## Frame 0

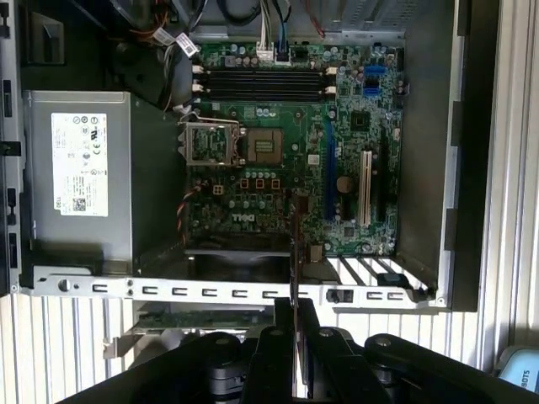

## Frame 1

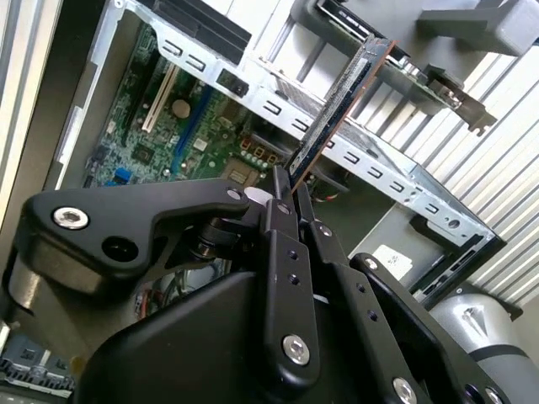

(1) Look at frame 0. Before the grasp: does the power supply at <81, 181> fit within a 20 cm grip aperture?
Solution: yes
